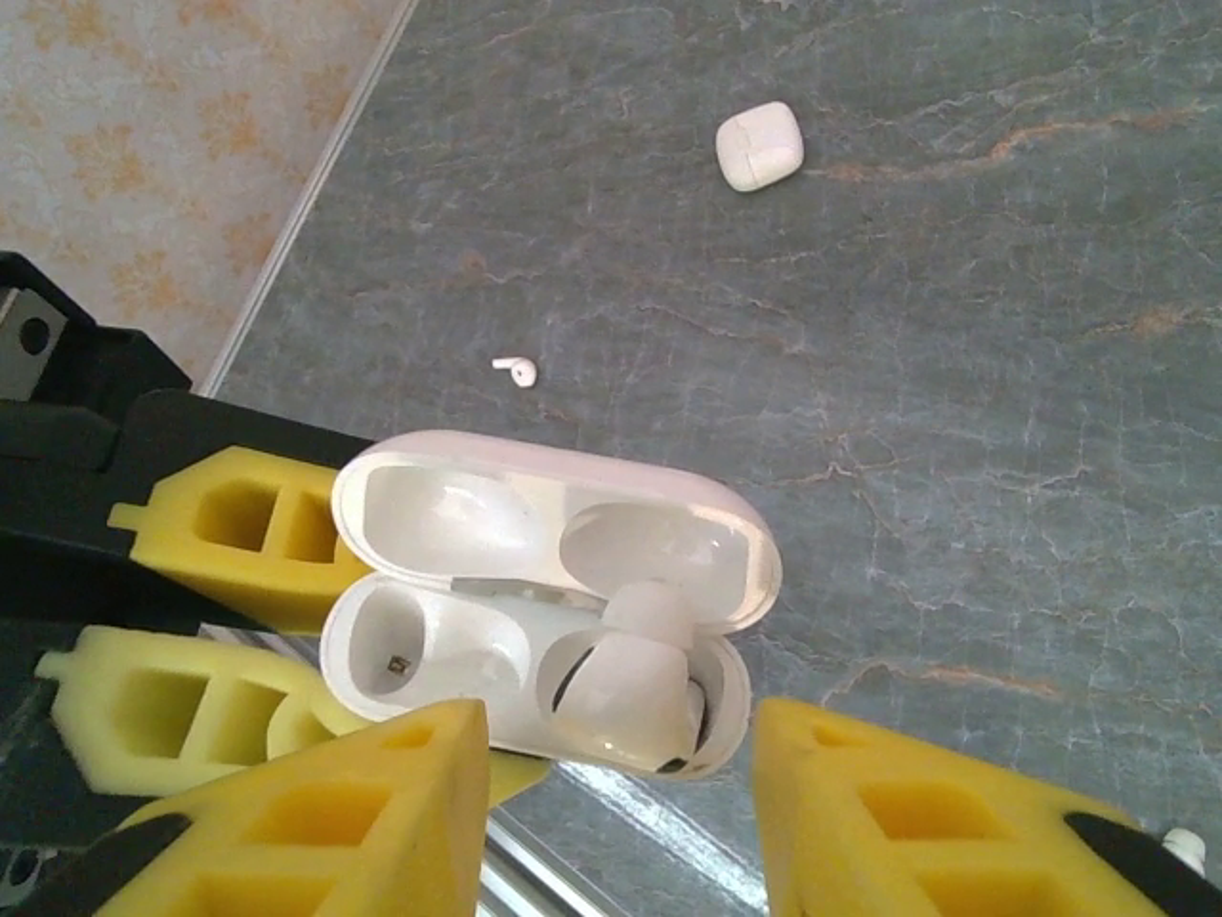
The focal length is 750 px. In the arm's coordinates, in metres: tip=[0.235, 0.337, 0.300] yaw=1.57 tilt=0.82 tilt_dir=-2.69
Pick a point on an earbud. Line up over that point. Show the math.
Earbud: at (631, 702)
Where the gripper would land: (621, 733)
Offset right in the picture ≈ 0.002 m
Offset up in the picture ≈ 0.004 m
Picture right, in the arm's axes = (cos(yaw), sin(yaw)) = (cos(1.57), sin(1.57)) = (0.001, 1.000)
Picture up, in the arm's axes = (-sin(yaw), cos(yaw)) = (-1.000, 0.001)
Move = offset right × picture right + offset up × picture up = 0.002 × (0.001, 1.000) + 0.004 × (-1.000, 0.001) = (-0.004, 0.002) m
Target = tip + move = (0.235, 0.337) + (-0.004, 0.002) = (0.231, 0.339) m
Length of the move = √((-0.004)² + 0.002²) = 0.004 m
Lined up before moving (within 0.02 m)? 0.004 < 0.02, so yes
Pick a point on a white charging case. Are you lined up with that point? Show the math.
White charging case: at (499, 543)
Where the gripper would land: (621, 733)
Offset right in the picture ≈ -0.016 m
Offset up in the picture ≈ 0.025 m
Picture right, in the arm's axes = (cos(yaw), sin(yaw)) = (cos(1.57), sin(1.57)) = (0.001, 1.000)
Picture up, in the arm's axes = (-sin(yaw), cos(yaw)) = (-1.000, 0.001)
Move = offset right × picture right + offset up × picture up = -0.016 × (0.001, 1.000) + 0.025 × (-1.000, 0.001) = (-0.025, -0.016) m
Target = tip + move = (0.235, 0.337) + (-0.025, -0.016) = (0.210, 0.321) m
Length of the move = √((-0.025)² + (-0.016)²) = 0.030 m
Lined up (within 0.02 m)? 0.030 ≥ 0.02, so no
